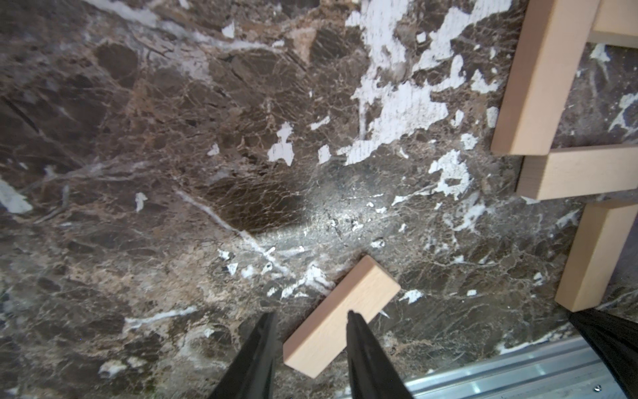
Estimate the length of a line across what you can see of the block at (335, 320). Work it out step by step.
Real size ≈ 9.0 cm
Edge pixels: (292, 367), (384, 270)
Size in pixels = sqrt((384 - 292)^2 + (367 - 270)^2) = 134 px
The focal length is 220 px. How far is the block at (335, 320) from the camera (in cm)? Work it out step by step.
Depth = focal length * real size / size in pixels = 220 * 9.0 / 134 = 14.8 cm
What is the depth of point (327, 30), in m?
0.111
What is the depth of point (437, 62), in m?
0.124
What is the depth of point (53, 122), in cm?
10.2
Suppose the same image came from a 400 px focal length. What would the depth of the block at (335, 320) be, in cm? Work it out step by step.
Depth = focal length * real size / size in pixels = 400 * 9.0 / 134 = 26.9 cm
